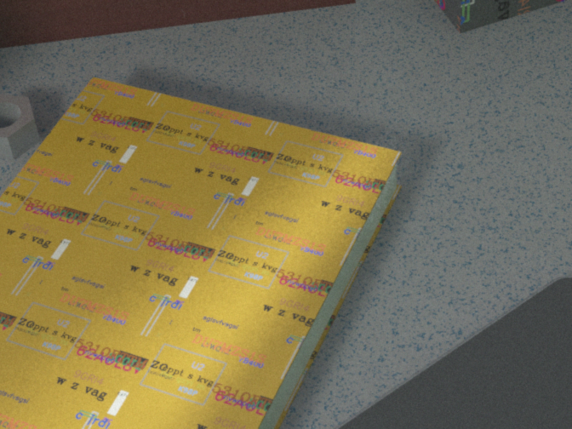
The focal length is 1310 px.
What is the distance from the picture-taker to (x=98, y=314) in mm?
470

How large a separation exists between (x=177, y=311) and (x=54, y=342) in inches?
1.76

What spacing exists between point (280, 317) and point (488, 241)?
0.311 feet

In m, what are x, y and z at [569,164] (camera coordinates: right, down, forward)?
(0.115, -0.020, 0.532)

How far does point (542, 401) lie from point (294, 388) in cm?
8.6

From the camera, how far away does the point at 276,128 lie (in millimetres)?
530

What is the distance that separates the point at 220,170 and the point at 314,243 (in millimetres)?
55

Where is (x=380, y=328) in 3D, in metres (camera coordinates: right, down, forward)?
(0.035, 0.042, 0.482)

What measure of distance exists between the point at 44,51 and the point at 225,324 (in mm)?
205

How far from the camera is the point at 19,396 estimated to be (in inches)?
17.62

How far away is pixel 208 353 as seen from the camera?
0.454 meters

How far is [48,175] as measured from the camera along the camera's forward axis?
0.521m

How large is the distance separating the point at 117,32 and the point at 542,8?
7.76 inches

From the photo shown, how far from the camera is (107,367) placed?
0.453 meters

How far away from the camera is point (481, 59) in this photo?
0.580m

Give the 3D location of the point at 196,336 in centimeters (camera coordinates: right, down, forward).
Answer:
(-3.2, 4.3, 46.0)

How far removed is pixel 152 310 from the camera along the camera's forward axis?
18.48 inches

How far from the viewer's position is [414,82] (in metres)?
0.573
